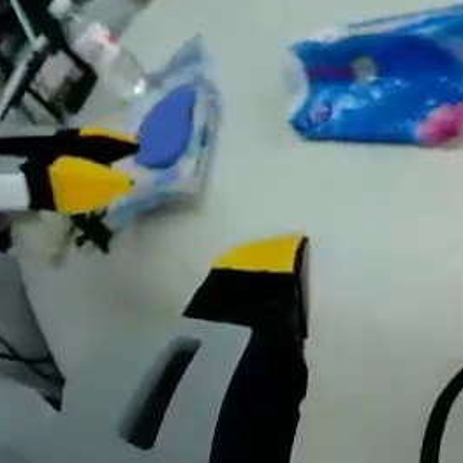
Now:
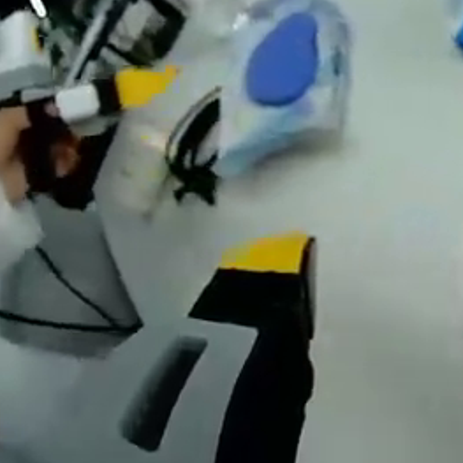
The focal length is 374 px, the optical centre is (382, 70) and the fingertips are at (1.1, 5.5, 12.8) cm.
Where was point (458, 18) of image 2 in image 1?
[296, 102]
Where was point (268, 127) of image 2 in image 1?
[147, 187]
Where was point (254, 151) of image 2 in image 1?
[135, 208]
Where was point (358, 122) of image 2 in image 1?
[217, 186]
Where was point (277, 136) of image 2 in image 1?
[153, 195]
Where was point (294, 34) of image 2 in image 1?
[176, 105]
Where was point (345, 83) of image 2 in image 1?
[210, 153]
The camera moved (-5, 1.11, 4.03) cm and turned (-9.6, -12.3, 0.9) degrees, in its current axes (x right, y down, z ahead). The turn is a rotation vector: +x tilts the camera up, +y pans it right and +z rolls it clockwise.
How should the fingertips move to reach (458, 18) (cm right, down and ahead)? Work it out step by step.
In image 1: (296, 102)
Lens distortion: small
Without the rotation = (296, 102) rotated by (9.6, 12.3, -0.9) degrees = (378, 40)
Parallax in x = 378 - 458 = -80 px
Pixels from centre = 378 - 382 = -4 px
Depth = (focal length · move right - pixels from centre · move ahead) / parallax = (374 · (-5) - (-4) · 4.03) / (-80) = (-1870 - (-16.12)) / (-80) = -1853.88 / (-80) = 23.2 cm
Right of the camera = (x - centre x) · depth / focal length = (458 - 382) · 23.2 / 374 = 4.7 cm
Down from the camera = (y - centre y) · depth / focal length = (18 - 70) · 23.2 / 374 = -3.2 cm
From the fingertips = (right, down, depth) - fingertips = (4.7, -3.2, 23.2) - (1.1, 5.5, 12.8) = (3.6, -8.7, 10.4) cm
Would closing now pinch that exact spot? no
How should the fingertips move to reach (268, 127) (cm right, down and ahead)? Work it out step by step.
In image 1: (147, 187)
Lens distortion: too large to triangulate
Depth by eye ≈ 24.5 cm
Right of the camera ≈ -7.8 cm
Down from the camera ≈ 3.9 cm
From the fingertips = (right, down, depth) - fingertips = (-7.8, 3.9, 24.5) - (1.1, 5.5, 12.8) = (-8.9, -1.6, 11.7) cm
Would closing now pinch that exact spot? no
